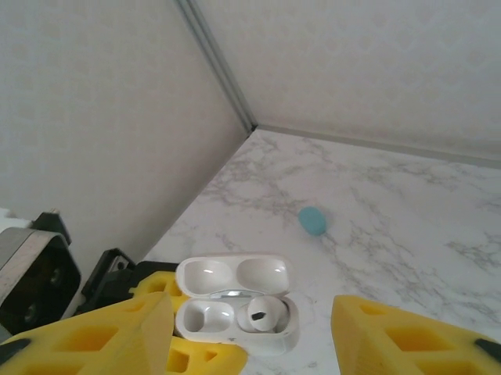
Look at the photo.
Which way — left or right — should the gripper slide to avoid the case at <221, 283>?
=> Right.
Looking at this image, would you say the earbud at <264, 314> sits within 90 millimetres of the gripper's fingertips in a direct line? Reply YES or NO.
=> YES.
